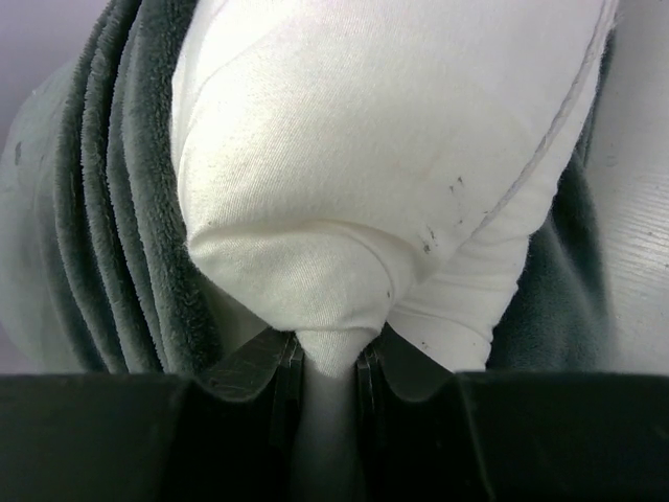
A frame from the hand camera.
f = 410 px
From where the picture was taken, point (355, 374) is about 0.094 metres away.
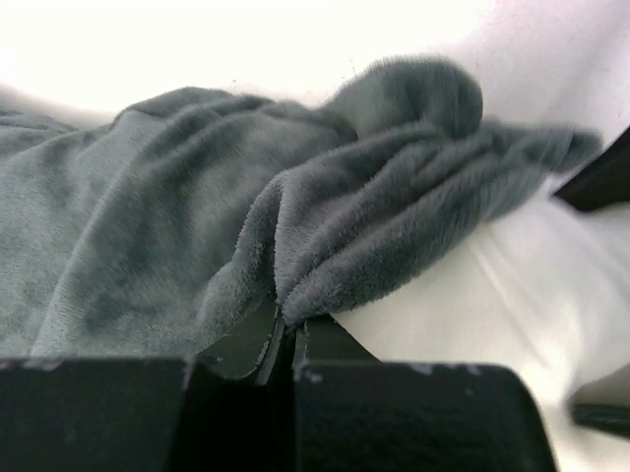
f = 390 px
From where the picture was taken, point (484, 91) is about 0.309 metres away.
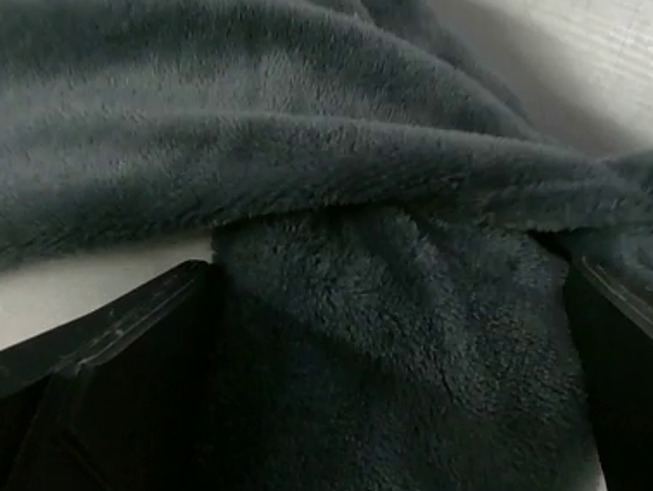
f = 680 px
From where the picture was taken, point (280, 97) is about 0.145 metres away.
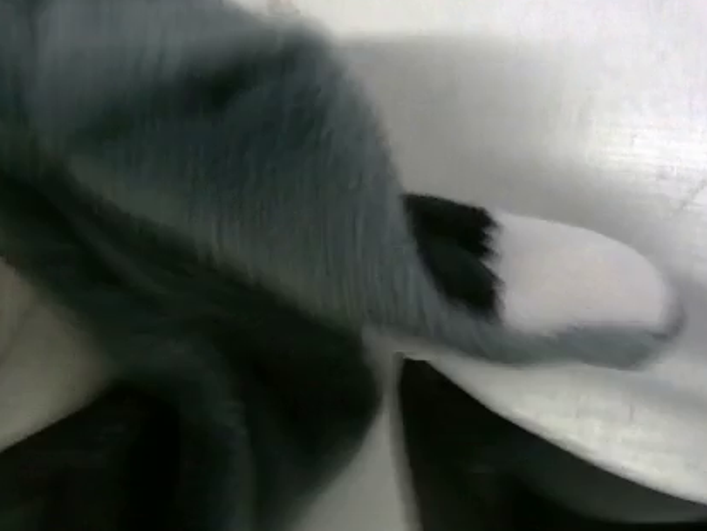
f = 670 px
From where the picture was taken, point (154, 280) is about 0.131 metres away.
